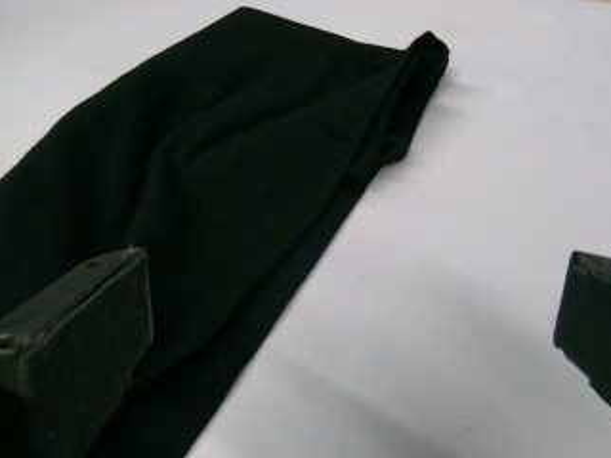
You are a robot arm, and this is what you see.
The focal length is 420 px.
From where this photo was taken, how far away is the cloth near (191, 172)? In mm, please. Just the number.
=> 240
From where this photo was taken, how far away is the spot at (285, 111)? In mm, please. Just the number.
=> 257
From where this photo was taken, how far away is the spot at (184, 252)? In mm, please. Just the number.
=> 203
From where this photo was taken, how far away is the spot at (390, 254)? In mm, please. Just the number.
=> 189
